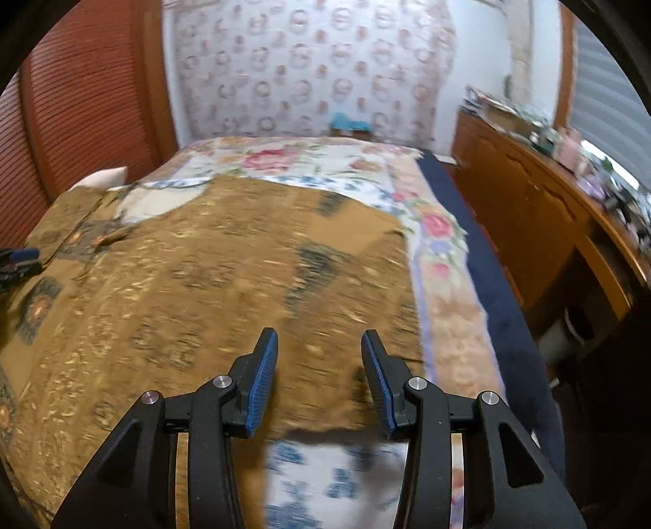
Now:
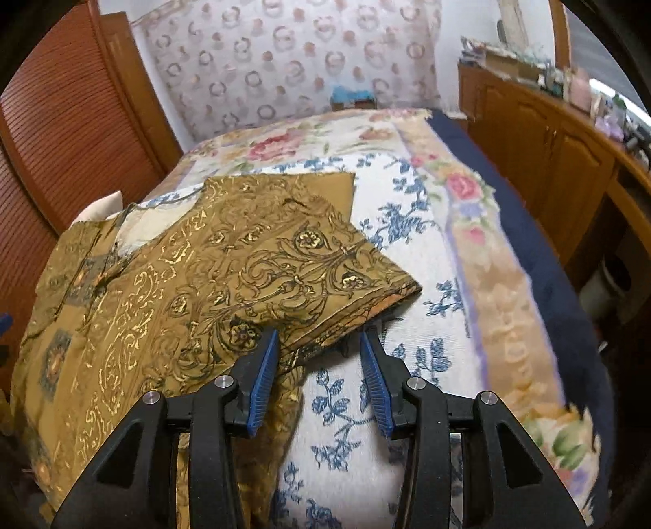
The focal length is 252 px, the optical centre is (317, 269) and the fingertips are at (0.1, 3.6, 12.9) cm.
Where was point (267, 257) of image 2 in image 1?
[266, 245]
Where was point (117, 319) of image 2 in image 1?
[116, 275]
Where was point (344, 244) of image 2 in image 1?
[328, 256]
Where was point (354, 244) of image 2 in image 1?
[336, 257]
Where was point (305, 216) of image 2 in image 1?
[300, 221]
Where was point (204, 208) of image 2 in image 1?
[211, 198]
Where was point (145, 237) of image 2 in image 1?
[151, 212]
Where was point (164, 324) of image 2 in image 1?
[165, 283]
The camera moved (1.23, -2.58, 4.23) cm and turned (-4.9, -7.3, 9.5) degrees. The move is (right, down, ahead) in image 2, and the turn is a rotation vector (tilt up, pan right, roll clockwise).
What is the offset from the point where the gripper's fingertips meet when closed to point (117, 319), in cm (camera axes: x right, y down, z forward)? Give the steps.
In image 1: (116, 275)
Lens distortion: too large to triangulate
Depth ≈ 16.9 cm
Right of the camera ≈ -17.9 cm
Down from the camera ≈ 4.5 cm
Offset = (right, down, depth) - fingertips = (-17.9, 4.5, 16.9) - (0.1, 3.6, 12.9) = (-18.0, 0.9, 4.0) cm
If I closed now, would that point be between the fingertips? no
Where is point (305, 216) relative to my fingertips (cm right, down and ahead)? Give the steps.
In image 1: (300, 221)
Lens distortion: too large to triangulate
Depth ≈ 19.2 cm
Right of the camera = (x - centre x) · depth / focal length = (305 - 317) · 19.2 / 252 = -0.9 cm
Down from the camera = (y - centre y) · depth / focal length = (216 - 269) · 19.2 / 252 = -4.0 cm
Offset = (right, down, depth) - fingertips = (-0.9, -4.0, 19.2) - (0.1, 3.6, 12.9) = (-1.0, -7.6, 6.3) cm
If I closed now, would that point be between the fingertips? no
